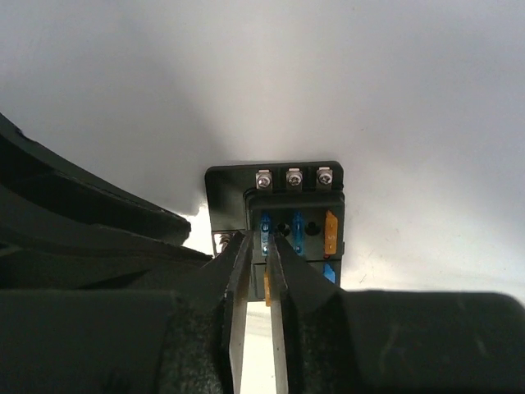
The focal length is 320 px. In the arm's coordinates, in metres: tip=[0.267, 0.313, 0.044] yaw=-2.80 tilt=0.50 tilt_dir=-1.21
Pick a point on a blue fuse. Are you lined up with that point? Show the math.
Blue fuse: at (298, 225)
Spot straight below the gripper: (253, 228)
Offset right in the image ≈ 0.022 m
Offset up in the image ≈ 0.002 m
Image right, in the arm's axes = (cos(yaw), sin(yaw)) = (cos(-2.80), sin(-2.80)) = (-0.942, -0.335)
Image up, in the arm's axes = (-sin(yaw), cos(yaw)) = (0.335, -0.942)
Move = offset right × image right + offset up × image up = 0.022 × (-0.942, -0.335) + 0.002 × (0.335, -0.942) = (-0.020, -0.009) m
Target = tip + move = (0.267, 0.313) + (-0.020, -0.009) = (0.247, 0.304) m
Length of the move = √((-0.020)² + (-0.009)²) = 0.022 m
Lined up (within 0.02 m)? 0.022 ≥ 0.02, so no
